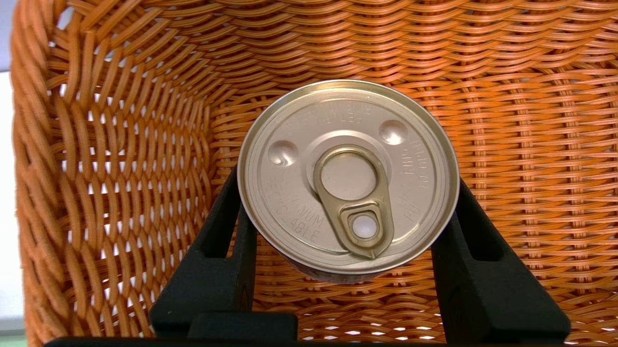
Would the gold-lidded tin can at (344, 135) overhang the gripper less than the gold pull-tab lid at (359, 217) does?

no

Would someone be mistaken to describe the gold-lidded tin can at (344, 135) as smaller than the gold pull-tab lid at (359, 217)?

yes

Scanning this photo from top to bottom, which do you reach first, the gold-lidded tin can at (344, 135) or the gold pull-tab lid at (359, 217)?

the gold-lidded tin can

